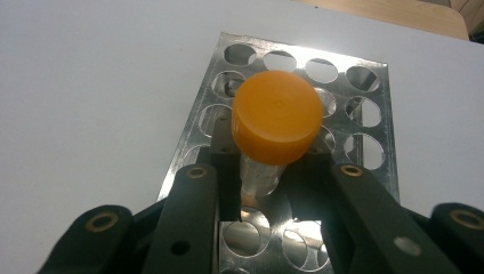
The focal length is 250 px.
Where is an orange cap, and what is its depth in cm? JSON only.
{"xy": [277, 106], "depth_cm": 5.3}
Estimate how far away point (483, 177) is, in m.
0.201
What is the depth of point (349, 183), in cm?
6.7
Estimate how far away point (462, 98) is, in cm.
24.1
